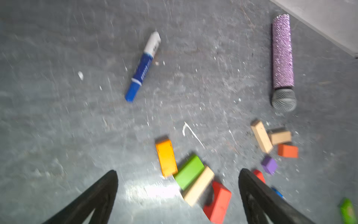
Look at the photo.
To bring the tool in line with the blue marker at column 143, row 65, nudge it left.
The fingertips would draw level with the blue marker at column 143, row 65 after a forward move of 16.8 centimetres.
